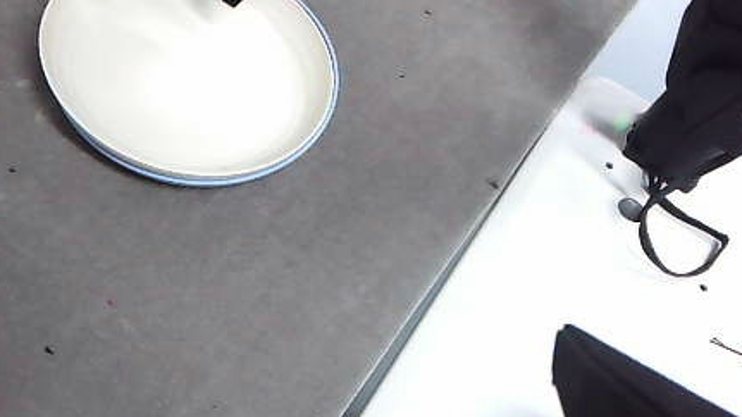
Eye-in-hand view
To end up at the blue plate at pixel x=319, y=114, should the white plate at pixel x=186, y=68 be nudged left or right?
Answer:
right
Determine whether a 100 centimeters forward translation of the gripper moves the fingertips beyond the point level with the blue plate at pixel x=319, y=114.
Answer:
yep
Does forward motion of 20 centimeters put the gripper's fingertips on the far side of the point level with the white plate at pixel x=186, y=68?
Answer:
nope
